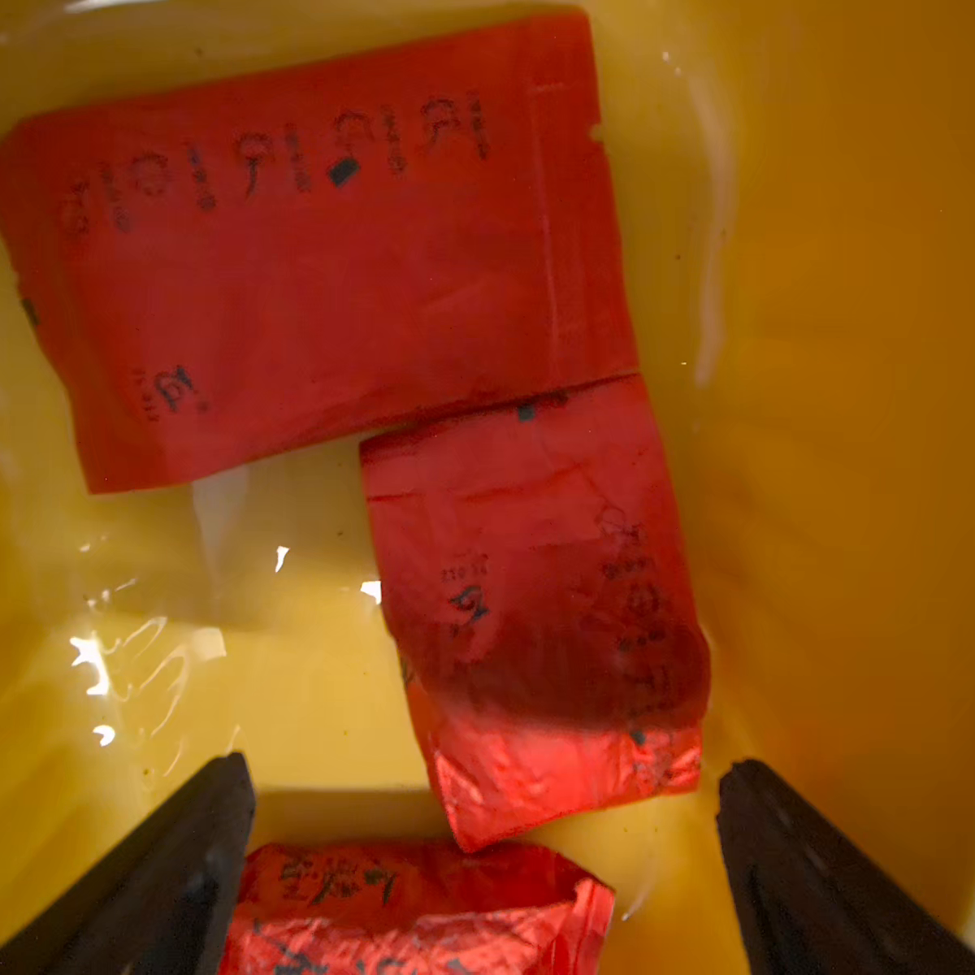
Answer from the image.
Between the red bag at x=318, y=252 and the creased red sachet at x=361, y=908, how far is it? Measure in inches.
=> 4.9 inches.
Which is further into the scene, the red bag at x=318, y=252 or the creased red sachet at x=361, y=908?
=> The creased red sachet.
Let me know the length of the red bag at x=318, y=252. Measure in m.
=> 0.097 metres.
